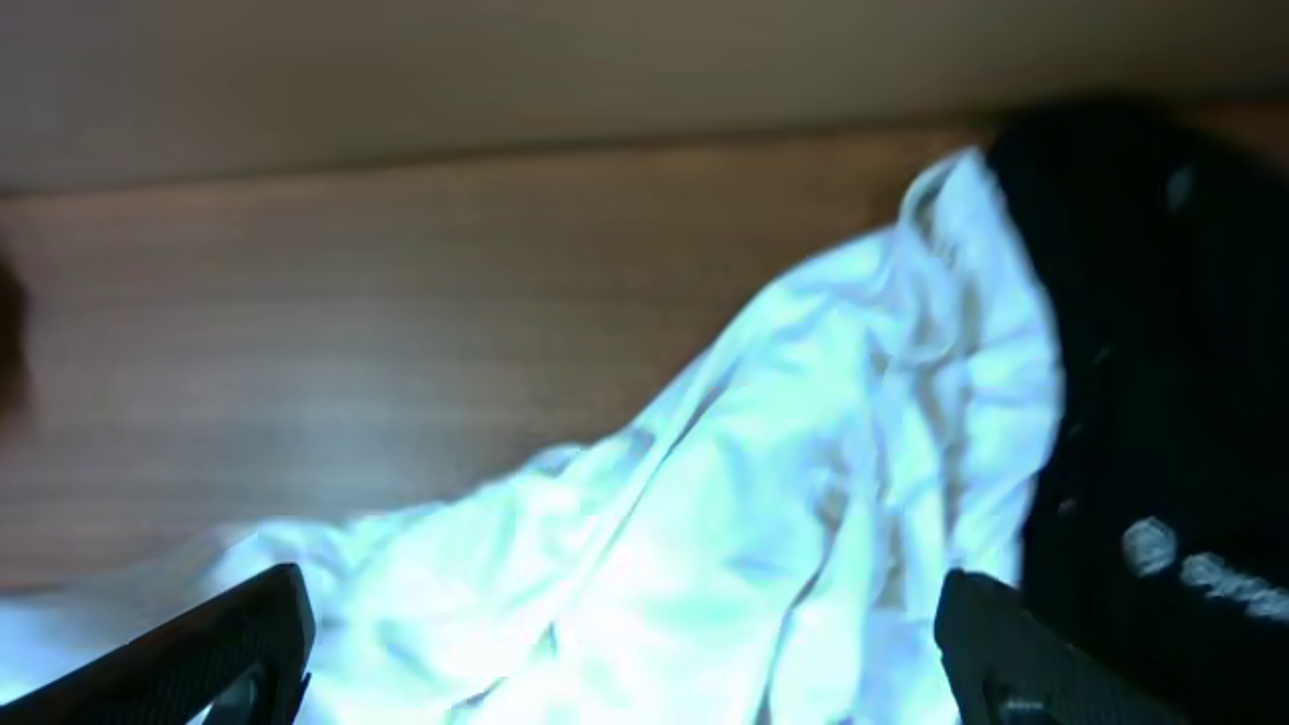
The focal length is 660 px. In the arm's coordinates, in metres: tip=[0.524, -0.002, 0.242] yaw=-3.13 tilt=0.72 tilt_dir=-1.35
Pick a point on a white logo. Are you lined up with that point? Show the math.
White logo: at (1149, 546)
Where the gripper would land, going straight down: (727, 561)
Gap right in the image ≈ 0.182 m
Gap up in the image ≈ 0.008 m
Image right, in the arm's axes = (cos(yaw), sin(yaw)) = (cos(-3.13), sin(-3.13)) = (-1.000, -0.012)
Image up, in the arm's axes = (-sin(yaw), cos(yaw)) = (0.012, -1.000)
Move = gap right × image right + gap up × image up = 0.182 × (-1.000, -0.012) + 0.008 × (0.012, -1.000) = (-0.182, -0.010) m
Goal = tip + move = (0.524, -0.002) + (-0.182, -0.010) = (0.342, -0.012) m
Distance to move = √((-0.182)² + (-0.010)²) = 0.182 m
Lined up (within 0.02 m)? 0.182 ≥ 0.02, so no
